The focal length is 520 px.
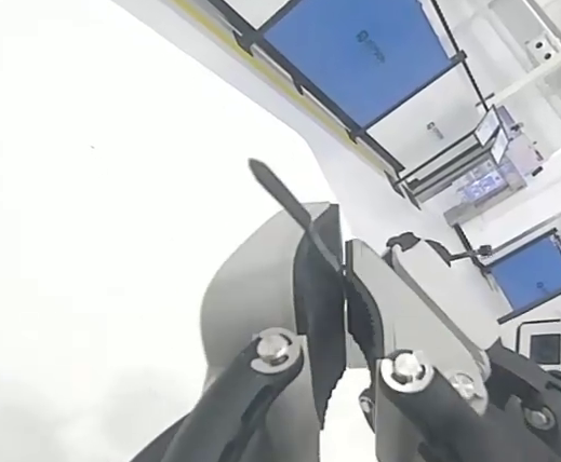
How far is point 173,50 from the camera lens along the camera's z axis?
543 millimetres

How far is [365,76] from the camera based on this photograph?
3.195 meters

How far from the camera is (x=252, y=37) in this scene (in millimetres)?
2695

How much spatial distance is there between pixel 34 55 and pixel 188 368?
239 mm

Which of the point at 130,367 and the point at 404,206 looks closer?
the point at 130,367

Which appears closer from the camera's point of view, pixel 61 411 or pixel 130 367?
pixel 61 411

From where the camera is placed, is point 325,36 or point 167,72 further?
point 325,36

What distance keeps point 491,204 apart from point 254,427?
14.001 ft

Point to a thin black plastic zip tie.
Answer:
(282,196)

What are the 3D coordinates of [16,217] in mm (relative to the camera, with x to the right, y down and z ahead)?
(-138, -7, 277)

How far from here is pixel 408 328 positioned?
0.103 meters

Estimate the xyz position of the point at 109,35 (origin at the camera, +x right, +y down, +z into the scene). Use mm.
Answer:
(-148, -172, 455)

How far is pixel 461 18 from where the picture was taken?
16.170ft

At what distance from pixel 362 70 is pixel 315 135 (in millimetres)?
577

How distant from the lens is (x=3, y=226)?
10.51 inches

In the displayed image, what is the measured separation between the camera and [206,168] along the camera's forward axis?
1.550 ft

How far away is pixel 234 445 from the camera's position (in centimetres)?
8.4

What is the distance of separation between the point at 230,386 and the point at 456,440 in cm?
4.1
